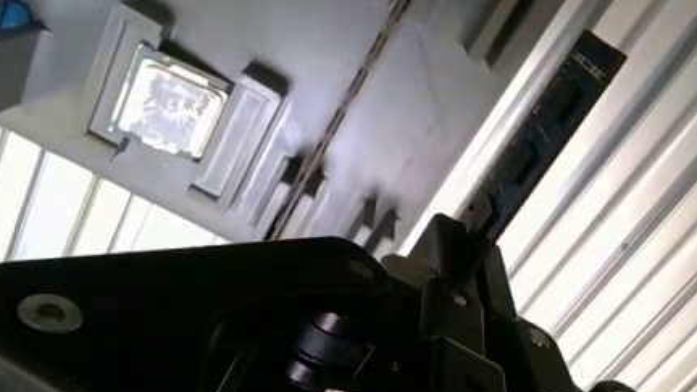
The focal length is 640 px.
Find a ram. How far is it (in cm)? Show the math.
Location: (555, 115)
Edge pixels: (472, 230), (605, 43)
Apparent size = √((605 − 472)² + (230 − 43)²) = 229 px
Real size ≈ 4.9 cm
Depth = focal length × real size ÷ apparent size = 640 × 4.9 ÷ 229 = 13.7 cm
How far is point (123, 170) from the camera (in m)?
0.260
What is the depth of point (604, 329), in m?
0.310
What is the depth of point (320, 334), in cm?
10.4
